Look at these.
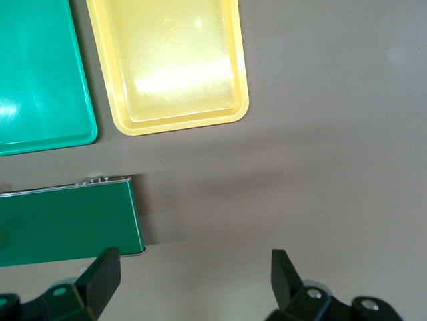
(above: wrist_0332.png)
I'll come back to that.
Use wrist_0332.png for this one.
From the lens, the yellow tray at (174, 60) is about 19.7 in away.
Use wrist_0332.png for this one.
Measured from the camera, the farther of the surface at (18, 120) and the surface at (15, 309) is the surface at (18, 120).
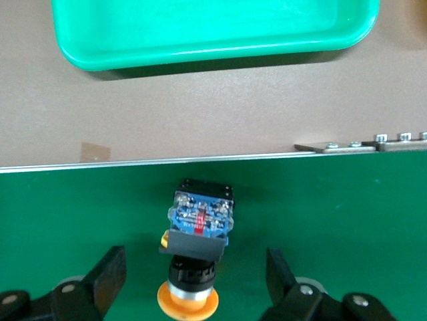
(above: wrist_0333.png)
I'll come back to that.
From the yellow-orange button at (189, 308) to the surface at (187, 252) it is 1.4 in.
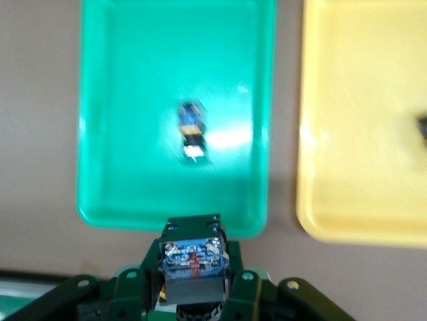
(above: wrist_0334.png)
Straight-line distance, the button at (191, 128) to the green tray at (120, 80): 5.3 in.
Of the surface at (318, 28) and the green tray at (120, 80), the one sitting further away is the green tray at (120, 80).
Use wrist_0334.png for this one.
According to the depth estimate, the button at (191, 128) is 12.5 in from the camera.
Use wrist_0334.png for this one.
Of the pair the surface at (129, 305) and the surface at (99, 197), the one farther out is the surface at (99, 197).
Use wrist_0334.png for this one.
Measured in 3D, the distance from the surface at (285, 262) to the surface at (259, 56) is 10.9 in.
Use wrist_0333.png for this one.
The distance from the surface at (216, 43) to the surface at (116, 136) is 4.8 in.
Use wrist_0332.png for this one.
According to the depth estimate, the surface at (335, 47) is 19.2 in from the camera.
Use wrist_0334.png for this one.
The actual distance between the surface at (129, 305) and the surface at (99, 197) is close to 12.0 in.
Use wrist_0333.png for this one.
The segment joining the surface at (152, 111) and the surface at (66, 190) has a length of 3.9 in.
